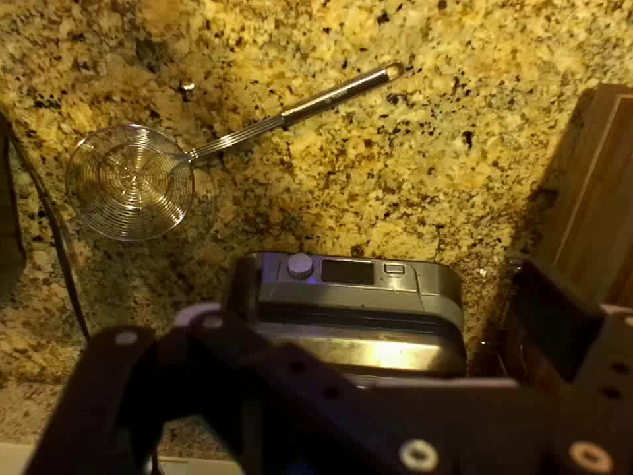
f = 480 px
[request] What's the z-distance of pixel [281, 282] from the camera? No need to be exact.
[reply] 59cm
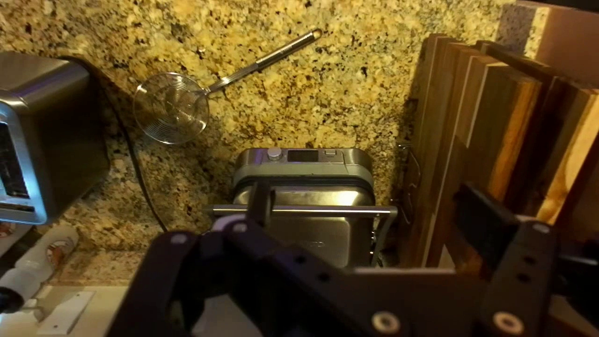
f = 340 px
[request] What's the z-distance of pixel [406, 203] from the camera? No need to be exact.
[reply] 76cm
